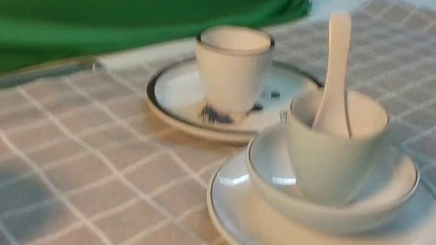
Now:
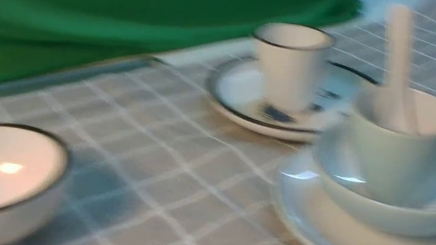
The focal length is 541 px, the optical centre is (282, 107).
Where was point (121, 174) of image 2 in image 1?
[47, 184]
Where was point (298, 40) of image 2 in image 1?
[238, 45]
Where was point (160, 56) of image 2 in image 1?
[102, 59]
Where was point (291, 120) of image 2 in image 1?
[231, 122]
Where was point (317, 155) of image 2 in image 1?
[250, 159]
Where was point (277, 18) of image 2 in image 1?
[224, 19]
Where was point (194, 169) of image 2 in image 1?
[127, 175]
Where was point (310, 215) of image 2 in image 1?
[242, 219]
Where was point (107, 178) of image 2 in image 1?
[32, 190]
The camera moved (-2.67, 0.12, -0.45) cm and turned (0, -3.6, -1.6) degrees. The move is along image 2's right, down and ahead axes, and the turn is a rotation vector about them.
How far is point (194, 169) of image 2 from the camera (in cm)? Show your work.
In image 1: (127, 175)
Lens distortion: small
Corrected for the turn = (127, 175) rotated by (0, 3.6, 1.6) degrees = (161, 170)
Parallax in x = 161 − 194 = -33 px
Pixels from centre = 161 − 282 = -121 px
Depth = (focal length × move right − pixels from centre × move ahead) ÷ parallax = (541 × (-2.67) − (-121) × (-0.45)) ÷ (-33) = (-1444.47 − 54.45) ÷ (-33) = -1498.92 ÷ (-33) = 45.4 cm
